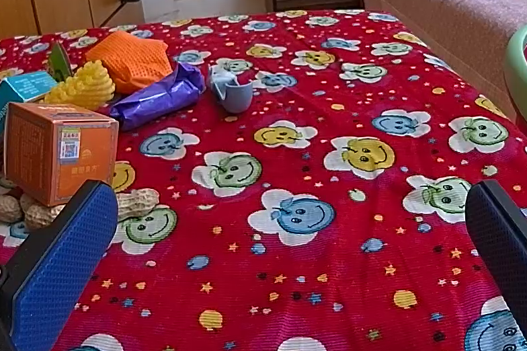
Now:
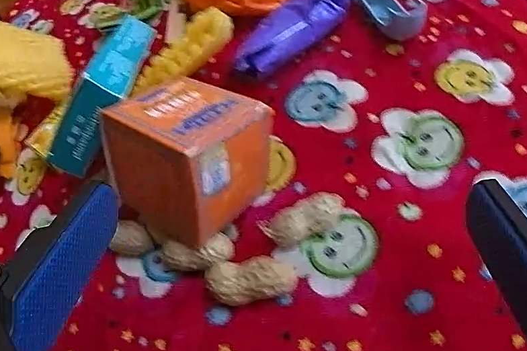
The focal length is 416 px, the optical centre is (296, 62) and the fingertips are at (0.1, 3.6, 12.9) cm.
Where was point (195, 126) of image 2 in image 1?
[64, 115]
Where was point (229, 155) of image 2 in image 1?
[82, 139]
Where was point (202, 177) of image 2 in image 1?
[60, 144]
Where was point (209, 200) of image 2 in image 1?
[61, 166]
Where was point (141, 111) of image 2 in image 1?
[34, 105]
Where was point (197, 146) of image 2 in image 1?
[61, 120]
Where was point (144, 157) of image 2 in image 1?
[27, 132]
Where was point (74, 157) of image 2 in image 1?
out of view
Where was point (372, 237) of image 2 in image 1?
[173, 220]
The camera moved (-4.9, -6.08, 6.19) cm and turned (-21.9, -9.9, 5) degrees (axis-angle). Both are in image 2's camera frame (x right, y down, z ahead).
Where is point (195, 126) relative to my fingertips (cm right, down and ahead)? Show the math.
Same point in image 1: (64, 115)
Lens distortion: noticeable, but triangulation still works here
With the camera's turn undone = (64, 115) rotated by (21.9, 9.9, -5) degrees = (147, -29)
Shift in y = -29 - 126 = -155 px
Pixels from centre = -29 - 62 = -91 px
Depth = (focal length * move down - pixels from centre * move ahead) / shift = (416 * (-6.08) - (-91) * 6.19) / (-155) = (-2529.28 - (-563.29)) / (-155) = -1965.99 / (-155) = 12.7 cm
Right of the camera = (x - centre x) * depth / focal length = (195 - 296) * 12.7 / 416 = -3.1 cm
Down from the camera = (y - centre y) * depth / focal length = (126 - 62) * 12.7 / 416 = 2.0 cm
From the fingertips = (right, down, depth) - fingertips = (-3.1, 2.0, 12.7) - (0.1, 3.6, 12.9) = (-3.2, -1.6, -0.2) cm
Between the fingers? maybe
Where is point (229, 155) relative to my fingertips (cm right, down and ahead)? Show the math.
Same point in image 1: (82, 139)
Lens distortion: noticeable, but triangulation still works here
With the camera's turn undone = (82, 139) rotated by (21.9, 9.9, -5) degrees = (168, -8)
Shift in y = -8 - 155 = -163 px
Pixels from centre = -8 - 62 = -70 px
Depth = (focal length * move down - pixels from centre * move ahead) / shift = (416 * (-6.08) - (-70) * 6.19) / (-163) = (-2529.28 - (-433.3)) / (-163) = -2095.98 / (-163) = 12.9 cm
Right of the camera = (x - centre x) * depth / focal length = (229 - 296) * 12.9 / 416 = -2.1 cm
Down from the camera = (y - centre y) * depth / focal length = (155 - 62) * 12.9 / 416 = 2.9 cm
From the fingertips = (right, down, depth) - fingertips = (-2.1, 2.9, 12.9) - (0.1, 3.6, 12.9) = (-2.2, -0.7, 0.0) cm
Between the fingers? maybe
